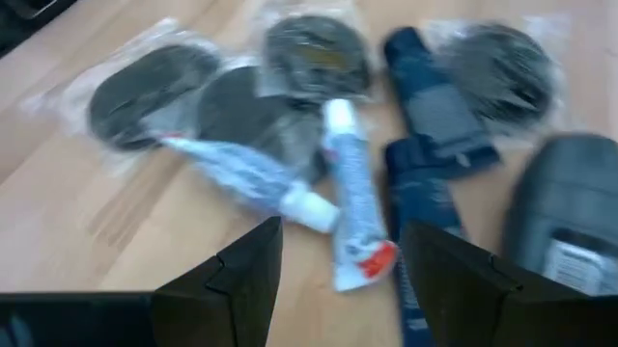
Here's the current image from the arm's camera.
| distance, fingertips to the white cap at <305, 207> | 5 centimetres. |
